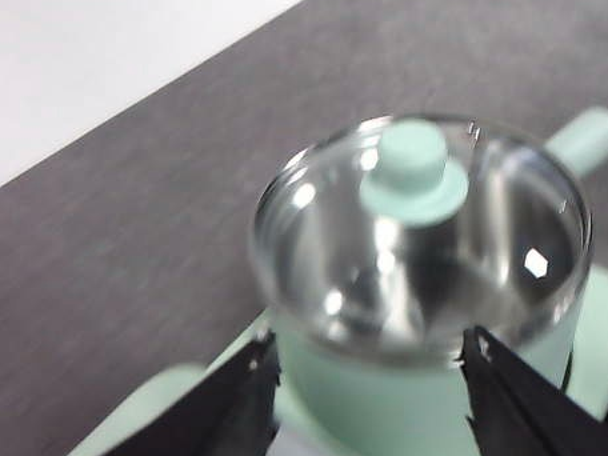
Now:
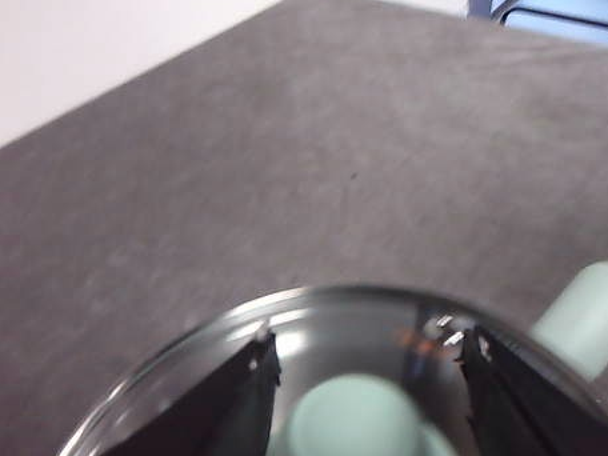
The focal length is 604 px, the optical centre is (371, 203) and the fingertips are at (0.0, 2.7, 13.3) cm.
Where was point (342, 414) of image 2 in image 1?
[407, 138]
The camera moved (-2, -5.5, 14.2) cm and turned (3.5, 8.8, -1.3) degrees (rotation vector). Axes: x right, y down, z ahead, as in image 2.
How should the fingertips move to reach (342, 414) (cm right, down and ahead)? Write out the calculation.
In image 1: (407, 138)
Lens distortion: small
With the camera's turn undone = (407, 138) rotated by (-3.5, -8.8, 1.3) degrees = (315, 175)
Shift in y = 175 - 414 = -239 px
Pixels from centre = 175 - 203 = -28 px
Depth = (focal length * move down - pixels from centre * move ahead) / shift = (604 * (-5.5) - (-28) * 14.2) / (-239) = (-3322 - (-397.6)) / (-239) = -2924.4 / (-239) = 12.2 cm
Right of the camera = (x - centre x) * depth / focal length = (342 - 371) * 12.2 / 604 = -0.6 cm
Down from the camera = (y - centre y) * depth / focal length = (414 - 203) * 12.2 / 604 = 4.3 cm
Offset = (right, down, depth) - fingertips = (-0.6, 4.3, 12.2) - (0.0, 2.7, 13.3) = (-0.6, 1.6, -1.1) cm
Between the fingers? maybe
